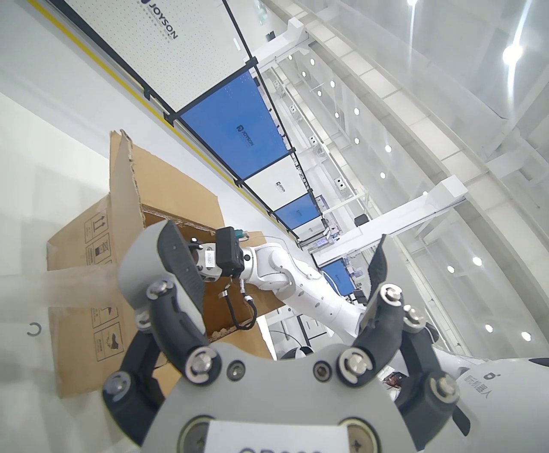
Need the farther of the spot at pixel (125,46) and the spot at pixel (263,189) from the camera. spot at pixel (263,189)
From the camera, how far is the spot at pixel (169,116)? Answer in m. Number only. 2.26
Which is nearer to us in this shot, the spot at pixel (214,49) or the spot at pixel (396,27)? spot at pixel (214,49)
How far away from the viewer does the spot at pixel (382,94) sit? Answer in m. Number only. 4.77
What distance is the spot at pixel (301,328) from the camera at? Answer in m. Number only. 2.94
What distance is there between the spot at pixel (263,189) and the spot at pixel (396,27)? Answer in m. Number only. 4.46
